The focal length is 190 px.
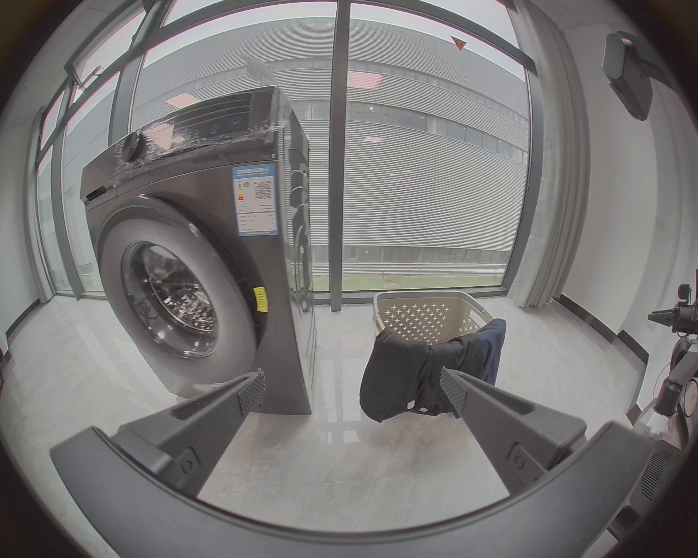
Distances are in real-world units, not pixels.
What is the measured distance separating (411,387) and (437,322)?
0.348m

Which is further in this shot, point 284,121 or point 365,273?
point 365,273

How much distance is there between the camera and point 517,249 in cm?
122.4

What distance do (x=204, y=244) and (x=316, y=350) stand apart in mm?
713

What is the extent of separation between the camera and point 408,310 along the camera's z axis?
0.671 metres

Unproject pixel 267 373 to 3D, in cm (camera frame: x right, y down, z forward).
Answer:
(-20.8, 24.3, 43.0)

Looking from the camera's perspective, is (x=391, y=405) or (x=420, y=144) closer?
(x=391, y=405)

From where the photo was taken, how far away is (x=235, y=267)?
287mm

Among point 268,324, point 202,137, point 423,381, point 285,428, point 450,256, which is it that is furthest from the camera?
point 450,256

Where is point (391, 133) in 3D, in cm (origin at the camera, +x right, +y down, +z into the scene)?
(23.9, -80.7, 87.1)

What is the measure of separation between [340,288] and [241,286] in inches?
31.19

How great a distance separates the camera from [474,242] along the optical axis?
121.2cm

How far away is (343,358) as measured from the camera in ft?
2.630

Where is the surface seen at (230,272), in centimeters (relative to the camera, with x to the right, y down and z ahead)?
(-18.3, -1.0, 26.4)

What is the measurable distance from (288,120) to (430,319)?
739 mm

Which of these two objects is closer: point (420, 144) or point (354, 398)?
point (354, 398)

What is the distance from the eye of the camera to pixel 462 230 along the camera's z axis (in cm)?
116.3

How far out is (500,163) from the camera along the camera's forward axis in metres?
0.973

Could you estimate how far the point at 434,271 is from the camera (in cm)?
127.3

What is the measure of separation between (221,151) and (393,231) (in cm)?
102.3

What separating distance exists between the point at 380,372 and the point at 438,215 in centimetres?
104.3

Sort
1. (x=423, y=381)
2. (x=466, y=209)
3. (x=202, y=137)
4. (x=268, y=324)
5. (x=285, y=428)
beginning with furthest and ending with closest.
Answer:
(x=466, y=209) → (x=285, y=428) → (x=423, y=381) → (x=268, y=324) → (x=202, y=137)

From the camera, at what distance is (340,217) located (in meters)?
0.896
